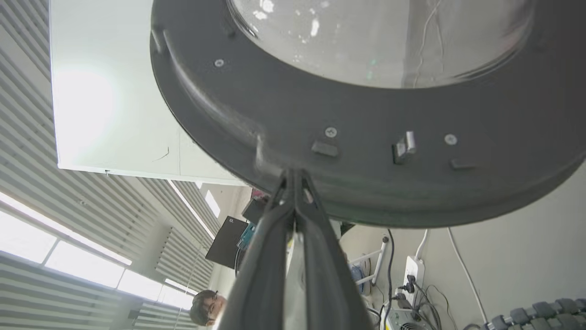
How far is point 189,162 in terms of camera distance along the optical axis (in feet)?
4.194

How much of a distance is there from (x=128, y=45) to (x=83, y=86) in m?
0.349

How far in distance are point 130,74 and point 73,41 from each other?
0.358 m

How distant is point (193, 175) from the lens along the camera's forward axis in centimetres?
127.3

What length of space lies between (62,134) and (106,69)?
466mm

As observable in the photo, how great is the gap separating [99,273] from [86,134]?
1861 mm

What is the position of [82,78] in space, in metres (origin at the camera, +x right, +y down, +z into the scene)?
(-1.144, -0.451, 1.190)

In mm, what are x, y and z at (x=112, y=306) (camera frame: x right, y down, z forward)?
(-1966, 1602, 2377)

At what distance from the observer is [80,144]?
4.123ft

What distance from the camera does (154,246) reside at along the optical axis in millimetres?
3107

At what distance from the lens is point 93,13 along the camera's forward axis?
113.6 centimetres

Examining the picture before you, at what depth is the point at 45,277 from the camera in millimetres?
1680

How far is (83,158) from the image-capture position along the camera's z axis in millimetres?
1270

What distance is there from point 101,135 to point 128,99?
0.269 meters

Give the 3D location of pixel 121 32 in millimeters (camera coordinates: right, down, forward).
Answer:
(-892, -674, 1151)

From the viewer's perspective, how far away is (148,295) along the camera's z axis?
9.615 ft

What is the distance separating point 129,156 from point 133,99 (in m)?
0.323

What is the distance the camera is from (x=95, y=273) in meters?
2.217
